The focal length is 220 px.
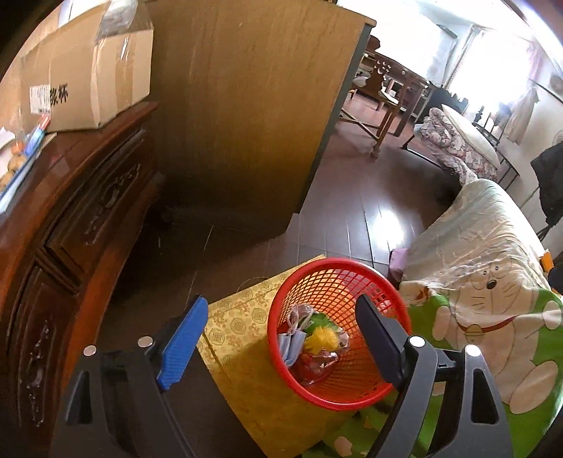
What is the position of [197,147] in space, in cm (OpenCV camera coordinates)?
(-23.0, -24.9, 52.1)

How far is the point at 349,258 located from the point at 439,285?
1.497 feet

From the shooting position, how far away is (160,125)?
0.461 m

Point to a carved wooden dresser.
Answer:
(70, 229)

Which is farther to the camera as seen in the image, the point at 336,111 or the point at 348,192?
the point at 348,192

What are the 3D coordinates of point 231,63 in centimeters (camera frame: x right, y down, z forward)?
(-10.8, -37.7, 34.5)

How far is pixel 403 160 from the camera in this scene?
4.781ft

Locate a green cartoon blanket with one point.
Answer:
(492, 299)

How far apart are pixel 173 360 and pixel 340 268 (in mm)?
284

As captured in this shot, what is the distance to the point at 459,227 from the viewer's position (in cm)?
44.7

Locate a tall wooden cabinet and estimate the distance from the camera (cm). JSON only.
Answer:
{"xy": [253, 123], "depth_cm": 46.5}

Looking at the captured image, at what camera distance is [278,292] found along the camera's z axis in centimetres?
26.6

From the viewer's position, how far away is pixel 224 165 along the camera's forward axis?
0.568 metres

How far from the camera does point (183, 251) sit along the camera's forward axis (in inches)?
25.24

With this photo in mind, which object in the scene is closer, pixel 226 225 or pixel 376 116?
pixel 226 225

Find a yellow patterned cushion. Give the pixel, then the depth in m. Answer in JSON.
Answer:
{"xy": [235, 338], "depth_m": 0.384}

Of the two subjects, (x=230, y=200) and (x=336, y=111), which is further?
(x=230, y=200)

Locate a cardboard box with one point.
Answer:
[88,81]

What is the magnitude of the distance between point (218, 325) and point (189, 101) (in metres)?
0.515

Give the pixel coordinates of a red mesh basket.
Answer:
(337,278)

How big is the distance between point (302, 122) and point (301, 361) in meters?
0.499

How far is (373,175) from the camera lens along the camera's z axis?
3.837ft

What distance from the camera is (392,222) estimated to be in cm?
95.3
